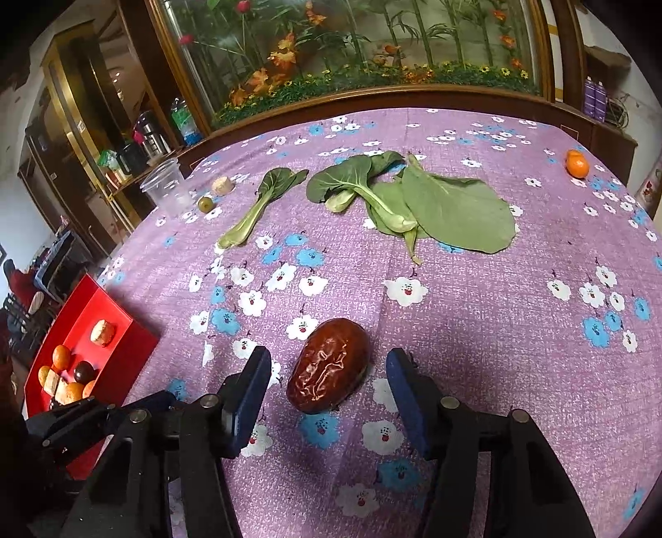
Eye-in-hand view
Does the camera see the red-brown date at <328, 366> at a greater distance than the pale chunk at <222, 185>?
nope
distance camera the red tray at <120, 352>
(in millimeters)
It's 150 mm away.
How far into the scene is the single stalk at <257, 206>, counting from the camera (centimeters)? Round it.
The camera is 27 cm from the single stalk at <257, 206>.
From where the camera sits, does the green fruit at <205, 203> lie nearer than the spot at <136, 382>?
nope
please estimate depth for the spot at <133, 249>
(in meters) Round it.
About 0.33 m from the camera.
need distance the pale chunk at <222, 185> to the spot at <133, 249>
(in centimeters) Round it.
It's about 19 cm.
